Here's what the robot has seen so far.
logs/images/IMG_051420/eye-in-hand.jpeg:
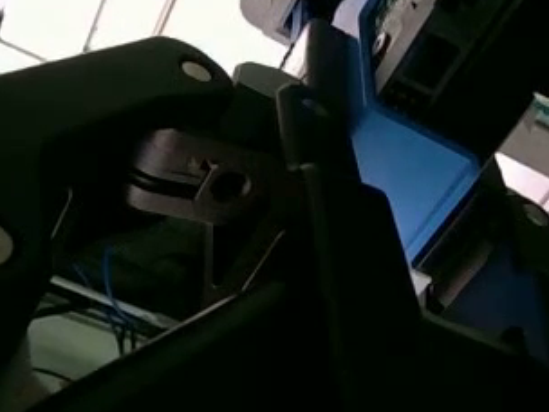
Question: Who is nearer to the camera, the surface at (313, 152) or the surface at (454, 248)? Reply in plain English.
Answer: Looks like the surface at (313, 152).

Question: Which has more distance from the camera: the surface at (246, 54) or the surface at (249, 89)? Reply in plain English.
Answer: The surface at (246, 54).

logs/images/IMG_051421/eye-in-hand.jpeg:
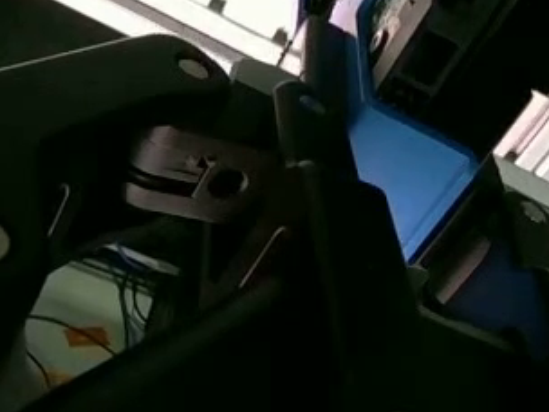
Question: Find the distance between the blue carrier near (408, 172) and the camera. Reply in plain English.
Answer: It's about 13.1 centimetres away.

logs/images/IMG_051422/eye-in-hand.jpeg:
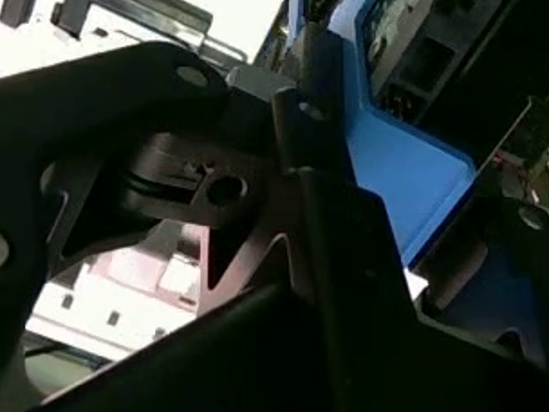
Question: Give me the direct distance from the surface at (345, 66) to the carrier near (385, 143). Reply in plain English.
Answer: Approximately 2.5 centimetres.

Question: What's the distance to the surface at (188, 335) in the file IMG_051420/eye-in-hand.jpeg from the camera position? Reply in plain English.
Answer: Around 7.6 centimetres.

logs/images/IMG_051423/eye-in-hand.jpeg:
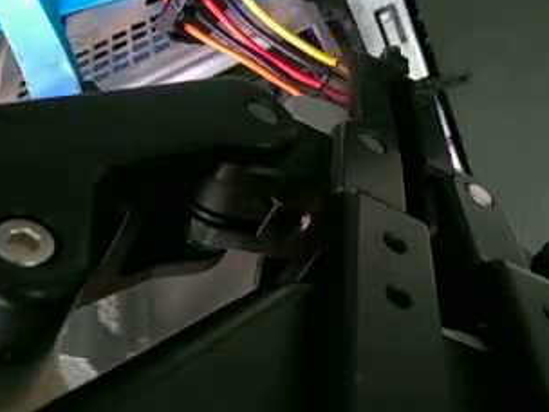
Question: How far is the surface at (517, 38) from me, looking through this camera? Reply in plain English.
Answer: I'd estimate 16.8 centimetres.

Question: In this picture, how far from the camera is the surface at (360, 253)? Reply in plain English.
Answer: 8.8 centimetres or so.

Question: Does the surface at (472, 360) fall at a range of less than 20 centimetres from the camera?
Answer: yep

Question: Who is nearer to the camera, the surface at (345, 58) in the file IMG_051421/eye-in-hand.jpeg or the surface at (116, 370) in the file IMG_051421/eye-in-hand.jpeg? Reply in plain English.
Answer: The surface at (116, 370) in the file IMG_051421/eye-in-hand.jpeg, it seems.

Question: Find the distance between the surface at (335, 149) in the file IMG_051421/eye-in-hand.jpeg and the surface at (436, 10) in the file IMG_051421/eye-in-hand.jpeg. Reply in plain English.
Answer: About 3.4 centimetres, straight-line.

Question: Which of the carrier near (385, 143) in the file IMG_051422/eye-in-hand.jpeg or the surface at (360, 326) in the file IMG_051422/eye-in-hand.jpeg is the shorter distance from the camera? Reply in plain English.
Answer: The surface at (360, 326) in the file IMG_051422/eye-in-hand.jpeg is closer to the camera.

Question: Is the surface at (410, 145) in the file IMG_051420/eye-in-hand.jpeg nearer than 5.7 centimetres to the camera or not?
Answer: nope

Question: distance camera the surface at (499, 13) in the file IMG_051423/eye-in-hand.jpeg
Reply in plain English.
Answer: Roughly 16.2 centimetres from the viewpoint.

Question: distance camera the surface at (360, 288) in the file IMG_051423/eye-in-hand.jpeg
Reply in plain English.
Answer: That's 8.2 centimetres.

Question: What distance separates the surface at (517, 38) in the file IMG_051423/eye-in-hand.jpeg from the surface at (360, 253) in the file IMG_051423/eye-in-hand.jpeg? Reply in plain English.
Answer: They're about 10.4 centimetres apart.

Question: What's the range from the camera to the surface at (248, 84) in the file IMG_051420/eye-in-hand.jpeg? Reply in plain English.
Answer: Estimated at 12.0 centimetres.

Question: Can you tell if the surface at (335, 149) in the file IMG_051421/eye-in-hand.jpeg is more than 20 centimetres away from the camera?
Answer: nope

